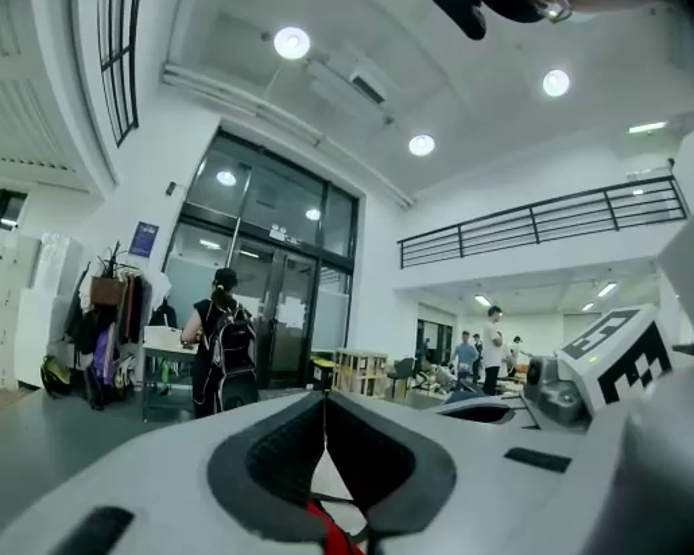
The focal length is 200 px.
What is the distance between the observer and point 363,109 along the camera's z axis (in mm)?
3358

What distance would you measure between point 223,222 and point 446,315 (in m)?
7.506

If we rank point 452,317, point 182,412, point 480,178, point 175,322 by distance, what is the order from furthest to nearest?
point 452,317 → point 480,178 → point 175,322 → point 182,412

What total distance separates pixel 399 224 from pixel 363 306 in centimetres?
272.7

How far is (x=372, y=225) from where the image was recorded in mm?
4814

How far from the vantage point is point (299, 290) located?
3.661 metres

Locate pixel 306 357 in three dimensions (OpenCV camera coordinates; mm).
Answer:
(-720, 1463, 3476)

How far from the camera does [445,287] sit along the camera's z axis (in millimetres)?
4501

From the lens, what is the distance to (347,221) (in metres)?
4.833

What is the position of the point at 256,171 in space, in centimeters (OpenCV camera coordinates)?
(-165.9, -205.0, 343.9)

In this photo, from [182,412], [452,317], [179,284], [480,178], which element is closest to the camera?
[182,412]

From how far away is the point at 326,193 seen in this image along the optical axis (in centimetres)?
444.5

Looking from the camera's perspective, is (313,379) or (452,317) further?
(452,317)

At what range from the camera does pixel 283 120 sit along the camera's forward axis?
125.73 inches

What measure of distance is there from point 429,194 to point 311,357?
16.269 ft

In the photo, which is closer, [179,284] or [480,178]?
[179,284]

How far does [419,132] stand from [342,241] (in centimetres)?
289.4

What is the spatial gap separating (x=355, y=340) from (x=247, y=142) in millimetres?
4504

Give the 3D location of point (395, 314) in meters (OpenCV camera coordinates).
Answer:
(1.197, 0.896, 4.918)

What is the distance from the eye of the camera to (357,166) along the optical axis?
434.9 centimetres

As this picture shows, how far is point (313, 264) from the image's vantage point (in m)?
3.939

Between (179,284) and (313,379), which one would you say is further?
(313,379)

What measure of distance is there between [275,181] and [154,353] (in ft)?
11.670
